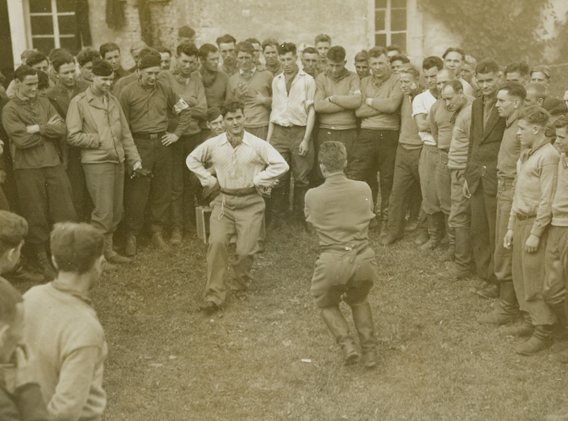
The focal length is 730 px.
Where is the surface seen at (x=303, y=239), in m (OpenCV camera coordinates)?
(0.24, 0.36, 9.04)

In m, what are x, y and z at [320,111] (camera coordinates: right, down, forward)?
(0.46, -1.23, 9.10)

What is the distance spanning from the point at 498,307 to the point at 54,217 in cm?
468

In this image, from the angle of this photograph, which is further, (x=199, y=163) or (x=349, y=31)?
(x=349, y=31)

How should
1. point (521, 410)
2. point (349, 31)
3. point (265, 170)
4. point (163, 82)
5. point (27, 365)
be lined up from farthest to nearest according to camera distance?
1. point (349, 31)
2. point (163, 82)
3. point (265, 170)
4. point (521, 410)
5. point (27, 365)

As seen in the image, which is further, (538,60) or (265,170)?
(538,60)

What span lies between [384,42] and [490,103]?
753cm

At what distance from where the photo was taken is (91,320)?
3153 mm

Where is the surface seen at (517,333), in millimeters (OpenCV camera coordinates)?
(2082, 1096, 6439)

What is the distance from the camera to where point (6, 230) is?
11.7 ft

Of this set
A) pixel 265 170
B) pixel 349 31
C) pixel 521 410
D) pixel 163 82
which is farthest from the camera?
pixel 349 31

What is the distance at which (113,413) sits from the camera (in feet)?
17.6

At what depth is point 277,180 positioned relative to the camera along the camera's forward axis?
24.1 ft

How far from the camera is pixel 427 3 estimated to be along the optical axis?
14267 millimetres

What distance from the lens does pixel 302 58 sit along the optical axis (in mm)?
9795

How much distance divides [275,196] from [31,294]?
612 centimetres

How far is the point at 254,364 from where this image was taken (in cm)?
618

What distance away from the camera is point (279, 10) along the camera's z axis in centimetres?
1333

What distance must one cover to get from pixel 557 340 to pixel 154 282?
417 cm

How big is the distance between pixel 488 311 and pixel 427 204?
187 centimetres

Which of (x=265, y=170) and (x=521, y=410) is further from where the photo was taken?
(x=265, y=170)

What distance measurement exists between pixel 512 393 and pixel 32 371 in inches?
147

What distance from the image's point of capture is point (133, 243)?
8.66 meters
